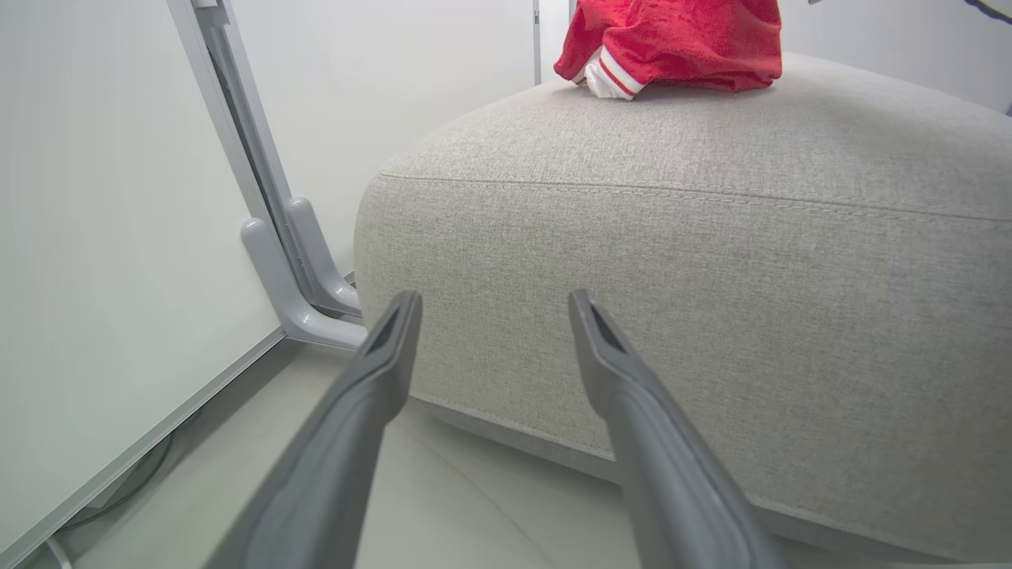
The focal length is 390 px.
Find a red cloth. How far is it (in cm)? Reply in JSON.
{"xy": [686, 42], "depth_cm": 27.8}
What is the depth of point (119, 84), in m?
0.352
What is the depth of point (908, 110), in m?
0.244
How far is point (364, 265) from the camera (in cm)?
34.6
